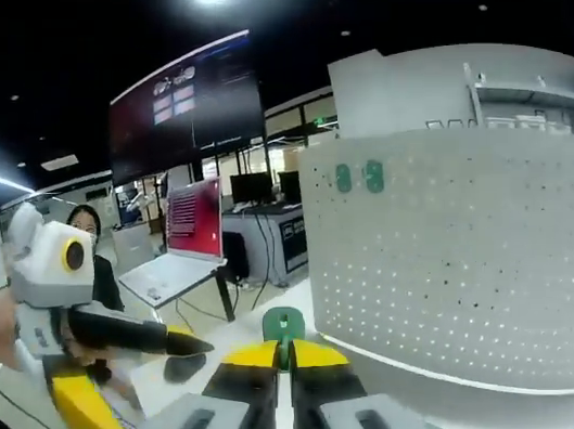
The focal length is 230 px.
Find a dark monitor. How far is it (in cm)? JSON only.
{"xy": [250, 186], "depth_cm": 288.0}
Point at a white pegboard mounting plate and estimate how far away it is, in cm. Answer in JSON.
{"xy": [469, 273], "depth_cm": 21.4}
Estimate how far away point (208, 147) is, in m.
0.549
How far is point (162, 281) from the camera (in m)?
0.582
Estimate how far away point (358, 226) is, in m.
0.325
